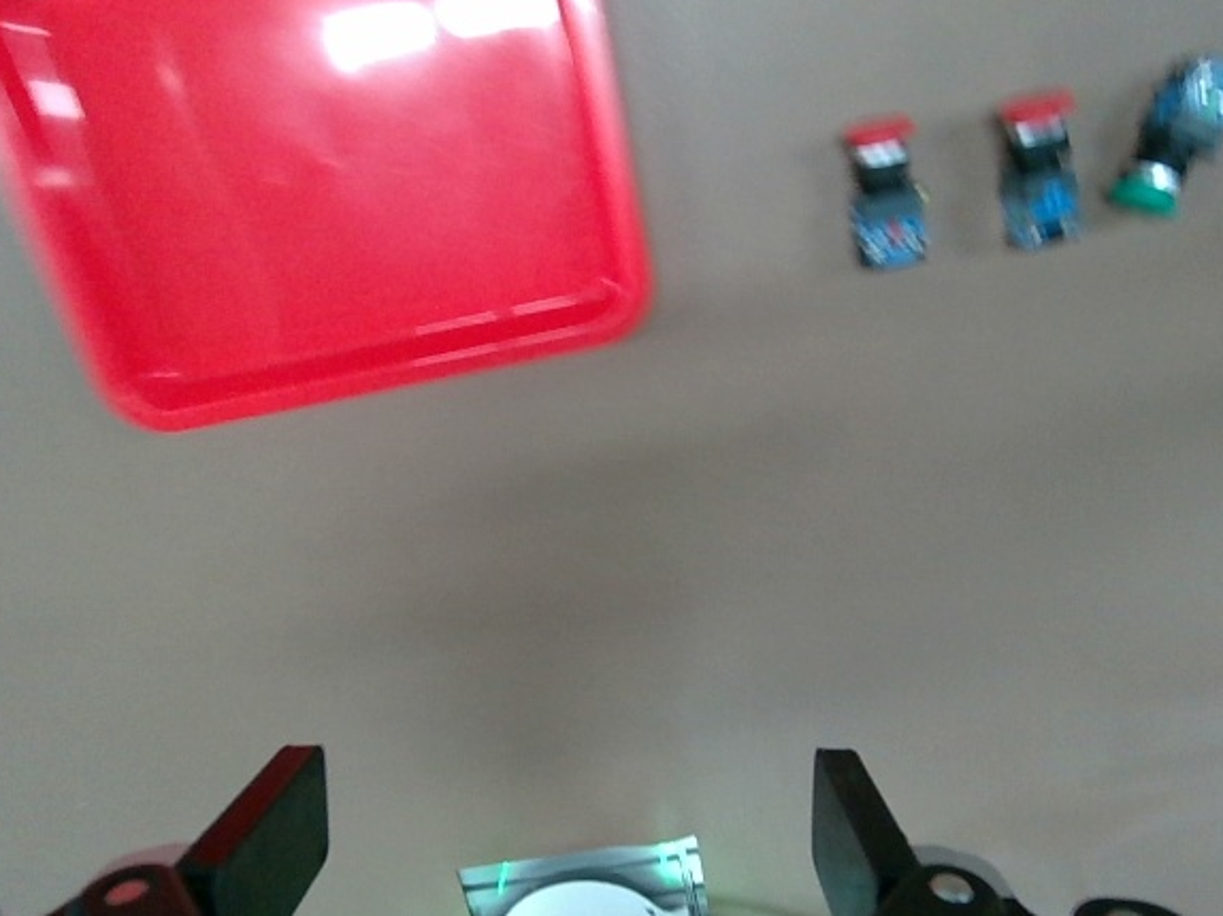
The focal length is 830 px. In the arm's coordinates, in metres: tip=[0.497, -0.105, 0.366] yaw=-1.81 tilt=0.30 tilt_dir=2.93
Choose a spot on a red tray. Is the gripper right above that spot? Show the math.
Red tray: pixel (307, 167)
Going straight down, the gripper lands at: (598, 338)
Gap right in the picture ≈ -0.163 m
Gap up in the picture ≈ 0.098 m
Picture right, in the arm's axes = (cos(yaw), sin(yaw)) = (cos(-1.81), sin(-1.81)) = (-0.237, -0.972)
Picture up, in the arm's axes = (-sin(yaw), cos(yaw)) = (0.972, -0.237)
Move = gap right × picture right + gap up × picture up = -0.163 × (-0.237, -0.972) + 0.098 × (0.972, -0.237) = (0.134, 0.135) m
Goal = tip + move = (0.497, -0.105) + (0.134, 0.135) = (0.631, 0.030) m
Length of the move = √(0.134² + 0.135²) = 0.190 m
Lined up (within 0.02 m)? 0.190 ≥ 0.02, so no
